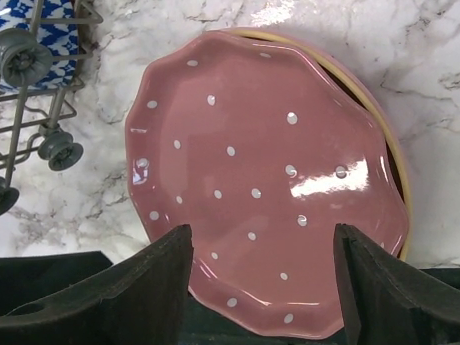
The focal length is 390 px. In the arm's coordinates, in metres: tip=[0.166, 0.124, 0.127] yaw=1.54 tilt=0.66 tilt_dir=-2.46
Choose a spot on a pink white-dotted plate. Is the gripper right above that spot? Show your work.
Pink white-dotted plate: at (249, 149)
Where the gripper would land: (336, 169)
Gap right in the image ≈ -0.057 m
Gap up in the image ≈ 0.004 m
Image right, in the arm's axes = (cos(yaw), sin(yaw)) = (cos(1.54), sin(1.54)) = (0.031, 1.000)
Image up, in the arm's axes = (-sin(yaw), cos(yaw)) = (-1.000, 0.031)
Move = gap right × image right + gap up × image up = -0.057 × (0.031, 1.000) + 0.004 × (-1.000, 0.031) = (-0.006, -0.057) m
New position = tip + move = (0.166, 0.124) + (-0.006, -0.057) = (0.160, 0.067) m
Distance to move = √((-0.006)² + (-0.057)²) = 0.057 m
Lined up (within 0.02 m)? 0.057 ≥ 0.02, so no
